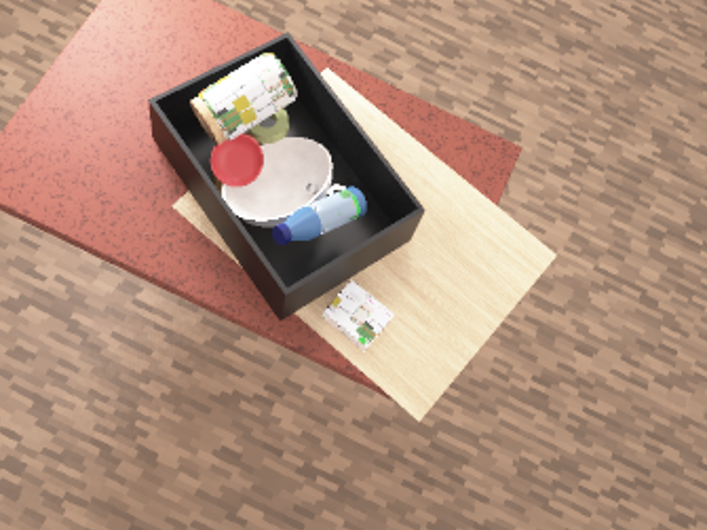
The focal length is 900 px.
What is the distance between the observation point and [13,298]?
2217 millimetres

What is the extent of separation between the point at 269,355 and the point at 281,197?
2.856 ft

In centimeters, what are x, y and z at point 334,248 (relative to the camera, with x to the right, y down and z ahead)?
(-3.1, -2.8, 146.8)

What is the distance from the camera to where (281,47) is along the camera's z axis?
1.487 metres

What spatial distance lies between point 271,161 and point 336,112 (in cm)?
13.5

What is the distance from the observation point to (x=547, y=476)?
2.240 meters

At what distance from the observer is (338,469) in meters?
2.173

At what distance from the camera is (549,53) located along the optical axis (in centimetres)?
274.0

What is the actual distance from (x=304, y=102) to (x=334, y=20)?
47.62 inches

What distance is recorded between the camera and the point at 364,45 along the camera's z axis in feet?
8.696

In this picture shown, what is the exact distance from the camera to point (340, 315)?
1.400 meters

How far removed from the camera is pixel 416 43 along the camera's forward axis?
2681 mm

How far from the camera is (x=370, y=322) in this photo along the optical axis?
4.603 feet

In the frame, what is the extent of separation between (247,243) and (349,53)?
1436 millimetres

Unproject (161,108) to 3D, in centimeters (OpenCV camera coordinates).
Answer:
(-30.2, -24.6, 141.9)

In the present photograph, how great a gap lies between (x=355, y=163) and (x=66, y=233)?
0.475m

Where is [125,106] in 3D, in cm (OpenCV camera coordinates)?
(-38.3, -26.6, 151.4)

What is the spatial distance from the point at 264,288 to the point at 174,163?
265 mm
